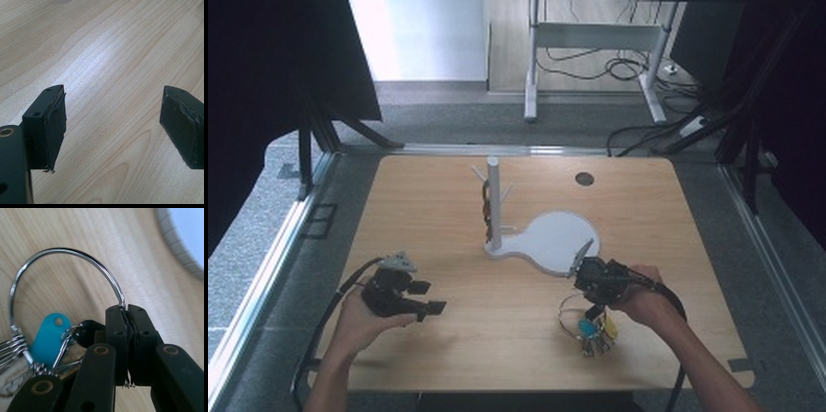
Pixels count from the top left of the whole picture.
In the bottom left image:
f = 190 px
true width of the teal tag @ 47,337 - 0.019 m
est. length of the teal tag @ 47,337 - 0.039 m
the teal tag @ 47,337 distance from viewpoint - 0.135 m
